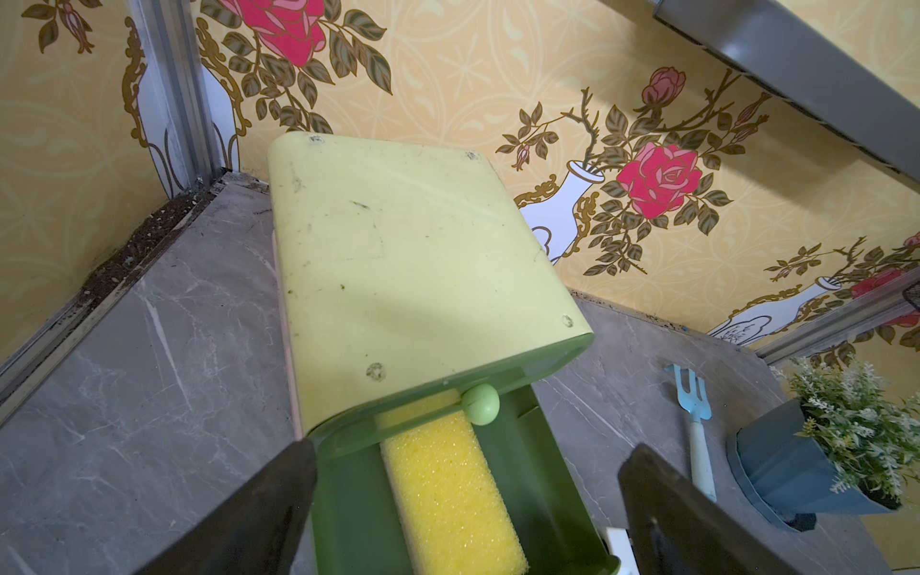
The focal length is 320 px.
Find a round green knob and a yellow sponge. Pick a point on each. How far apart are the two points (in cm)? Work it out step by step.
Round green knob: at (480, 398), depth ≈ 20.6 cm
Yellow sponge: at (461, 537), depth ≈ 23.2 cm
Difference in the image plane ≈ 10.5 cm
Depth difference = 23.2 − 20.6 = 2.6 cm
Distance = √(difference in the image plane² + depth difference²) = √(10.5² + 2.6²) = 10.8 cm
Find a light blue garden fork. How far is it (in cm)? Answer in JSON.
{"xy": [695, 402], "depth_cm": 51.9}
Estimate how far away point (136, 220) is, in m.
0.413
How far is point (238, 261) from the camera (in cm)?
40.6
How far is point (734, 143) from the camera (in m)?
0.442
